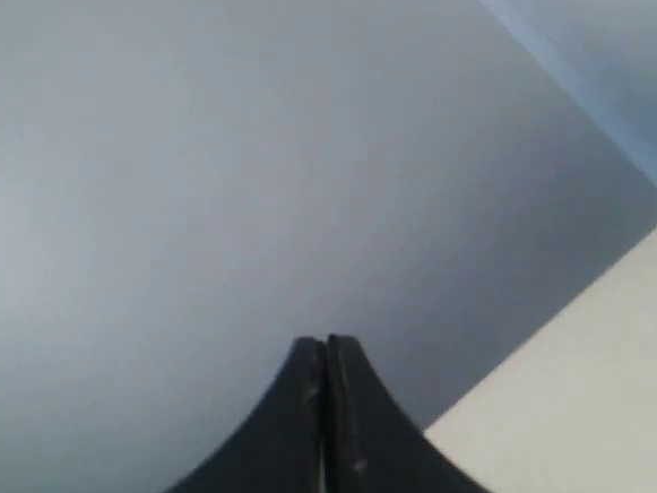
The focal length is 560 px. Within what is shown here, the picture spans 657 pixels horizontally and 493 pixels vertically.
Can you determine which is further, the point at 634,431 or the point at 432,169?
the point at 432,169

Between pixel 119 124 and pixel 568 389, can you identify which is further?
pixel 119 124

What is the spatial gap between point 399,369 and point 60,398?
510 millimetres

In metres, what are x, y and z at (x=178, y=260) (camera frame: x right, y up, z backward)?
(-0.226, -0.021, -0.841)

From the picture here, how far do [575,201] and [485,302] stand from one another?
22.1cm

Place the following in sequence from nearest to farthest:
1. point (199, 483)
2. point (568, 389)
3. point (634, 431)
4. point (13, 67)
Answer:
point (199, 483)
point (634, 431)
point (568, 389)
point (13, 67)

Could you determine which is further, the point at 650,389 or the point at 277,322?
the point at 277,322

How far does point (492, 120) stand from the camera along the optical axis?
0.90 m

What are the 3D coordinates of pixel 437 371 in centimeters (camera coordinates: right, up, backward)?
(17.3, -19.9, -89.6)

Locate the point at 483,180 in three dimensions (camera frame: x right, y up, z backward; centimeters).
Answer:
(24.8, 10.6, -89.1)

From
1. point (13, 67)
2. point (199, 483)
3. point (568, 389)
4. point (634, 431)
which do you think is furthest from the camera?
point (13, 67)

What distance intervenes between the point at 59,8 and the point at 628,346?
85.7 cm

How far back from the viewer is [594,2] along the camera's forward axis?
87.4 cm

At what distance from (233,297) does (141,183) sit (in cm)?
21.9

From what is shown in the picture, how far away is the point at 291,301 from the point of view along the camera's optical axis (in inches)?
33.99

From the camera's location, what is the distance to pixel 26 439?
831 millimetres

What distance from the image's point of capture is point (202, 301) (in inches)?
33.42

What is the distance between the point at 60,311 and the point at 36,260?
3.22 inches

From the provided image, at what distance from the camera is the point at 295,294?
2.833 ft

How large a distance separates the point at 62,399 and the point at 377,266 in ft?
1.66

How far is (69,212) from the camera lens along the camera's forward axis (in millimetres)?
823

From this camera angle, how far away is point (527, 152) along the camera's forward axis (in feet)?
2.96

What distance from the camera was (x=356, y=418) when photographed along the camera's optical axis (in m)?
0.08
